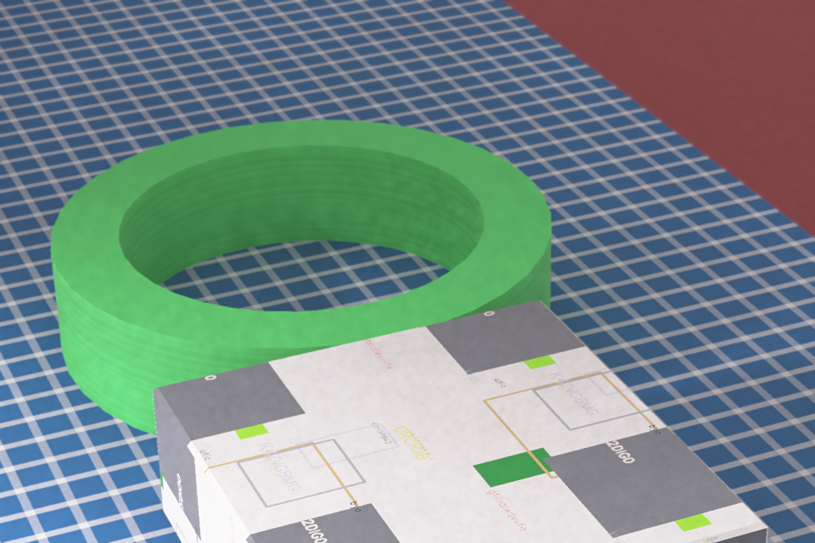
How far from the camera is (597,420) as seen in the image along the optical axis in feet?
1.200

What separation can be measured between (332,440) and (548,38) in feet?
0.833

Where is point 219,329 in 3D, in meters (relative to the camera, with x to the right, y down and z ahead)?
(-0.036, 0.011, 0.403)

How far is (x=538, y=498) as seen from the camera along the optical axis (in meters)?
0.345

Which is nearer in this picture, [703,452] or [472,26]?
[703,452]

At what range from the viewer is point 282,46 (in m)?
0.591

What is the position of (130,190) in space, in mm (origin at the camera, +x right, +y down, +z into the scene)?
(-60, -17, 457)

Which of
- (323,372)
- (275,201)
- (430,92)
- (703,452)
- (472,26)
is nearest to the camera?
(323,372)

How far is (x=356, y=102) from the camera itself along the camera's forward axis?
0.556m

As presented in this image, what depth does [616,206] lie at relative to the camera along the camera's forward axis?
499 mm

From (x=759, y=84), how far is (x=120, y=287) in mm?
1711

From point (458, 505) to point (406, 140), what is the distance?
14.9 centimetres

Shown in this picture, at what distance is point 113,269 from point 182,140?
62 mm

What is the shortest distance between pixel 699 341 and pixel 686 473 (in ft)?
0.314

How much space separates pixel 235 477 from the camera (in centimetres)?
35.2

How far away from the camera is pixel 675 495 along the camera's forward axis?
1.133ft

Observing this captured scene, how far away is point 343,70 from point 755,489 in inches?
8.62

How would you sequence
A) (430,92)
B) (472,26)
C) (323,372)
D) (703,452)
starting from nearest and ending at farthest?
(323,372) → (703,452) → (430,92) → (472,26)

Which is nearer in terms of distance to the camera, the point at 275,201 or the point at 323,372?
the point at 323,372

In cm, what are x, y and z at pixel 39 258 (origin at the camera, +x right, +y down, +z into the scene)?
(-8.3, -0.3, 48.2)

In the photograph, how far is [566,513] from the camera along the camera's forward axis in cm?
34.1

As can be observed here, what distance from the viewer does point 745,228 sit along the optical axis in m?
0.488
